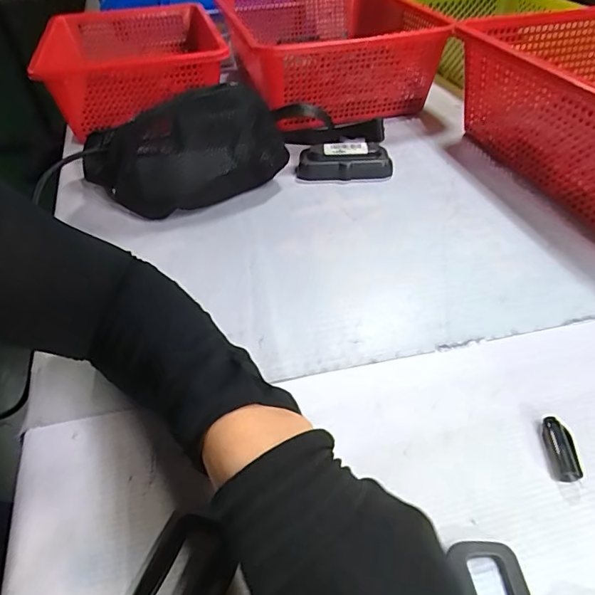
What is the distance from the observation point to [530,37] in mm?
643

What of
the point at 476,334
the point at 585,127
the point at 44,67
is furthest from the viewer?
the point at 44,67

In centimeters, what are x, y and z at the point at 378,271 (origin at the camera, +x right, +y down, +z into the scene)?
(7.4, -2.4, 43.2)

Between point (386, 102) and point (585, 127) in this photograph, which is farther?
point (386, 102)

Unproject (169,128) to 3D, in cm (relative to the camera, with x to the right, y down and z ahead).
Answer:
(-13.0, -17.1, 48.3)

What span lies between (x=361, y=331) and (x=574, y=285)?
0.19 meters

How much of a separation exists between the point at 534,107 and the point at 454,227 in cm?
15.1

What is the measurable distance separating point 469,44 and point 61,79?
0.50 meters

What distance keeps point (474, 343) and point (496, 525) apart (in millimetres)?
136

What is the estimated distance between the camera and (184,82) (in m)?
0.60

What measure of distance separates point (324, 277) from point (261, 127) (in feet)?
0.60

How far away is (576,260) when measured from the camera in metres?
0.44

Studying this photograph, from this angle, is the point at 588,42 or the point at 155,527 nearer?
the point at 155,527

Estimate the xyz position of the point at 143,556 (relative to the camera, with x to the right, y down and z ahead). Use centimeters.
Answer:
(-8.2, 13.8, 25.5)

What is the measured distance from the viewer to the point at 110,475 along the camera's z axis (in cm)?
29.1

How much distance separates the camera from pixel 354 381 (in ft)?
1.10

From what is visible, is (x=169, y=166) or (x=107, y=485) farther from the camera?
(x=169, y=166)

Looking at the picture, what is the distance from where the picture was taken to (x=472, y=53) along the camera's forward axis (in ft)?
1.89

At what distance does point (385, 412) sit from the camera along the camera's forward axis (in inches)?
12.48

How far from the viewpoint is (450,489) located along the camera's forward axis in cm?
27.8

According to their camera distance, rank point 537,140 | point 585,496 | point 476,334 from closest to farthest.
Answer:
point 585,496
point 476,334
point 537,140

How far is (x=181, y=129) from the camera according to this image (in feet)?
1.58

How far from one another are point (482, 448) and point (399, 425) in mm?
51
